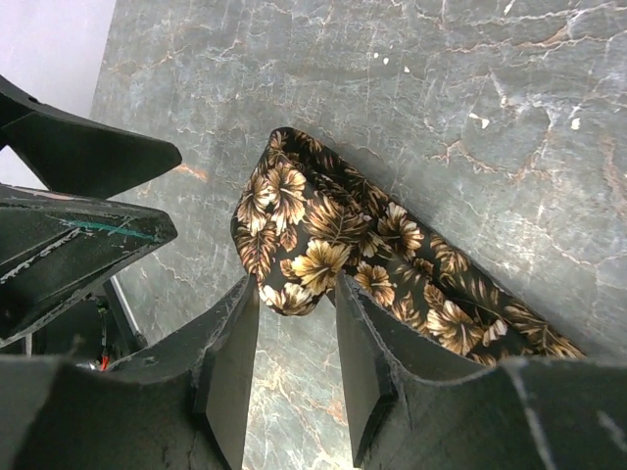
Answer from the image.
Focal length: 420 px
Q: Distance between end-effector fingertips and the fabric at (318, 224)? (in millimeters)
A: Roughly 27 millimeters.
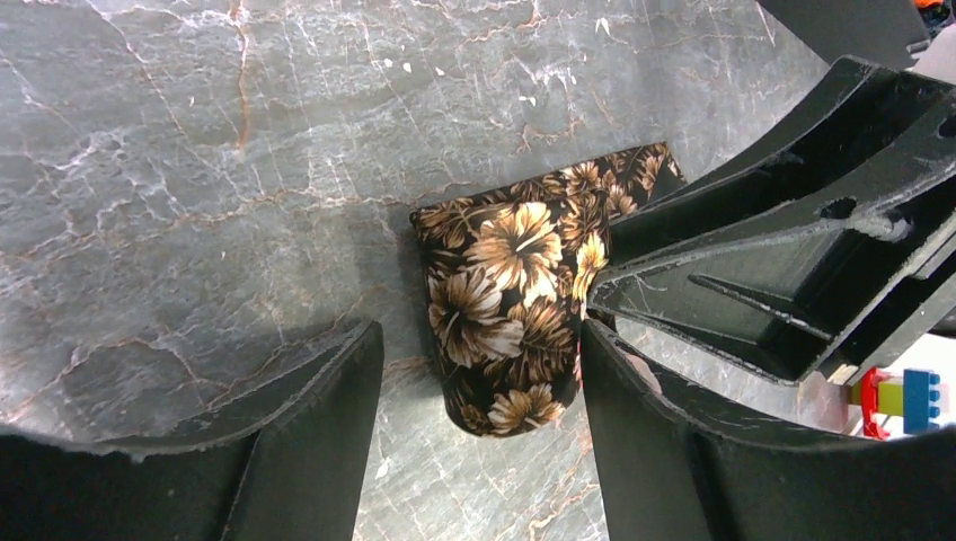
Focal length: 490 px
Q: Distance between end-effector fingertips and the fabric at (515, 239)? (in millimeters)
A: Roughly 35 millimeters.
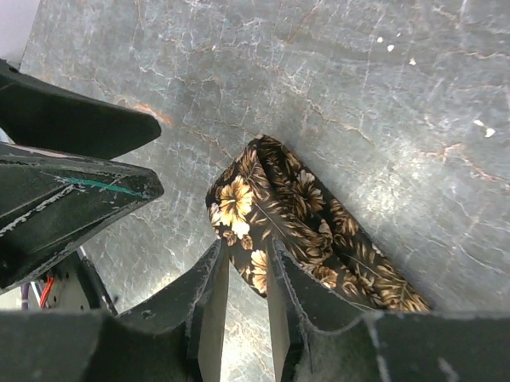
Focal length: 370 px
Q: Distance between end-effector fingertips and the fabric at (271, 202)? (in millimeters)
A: Roughly 32 millimeters.
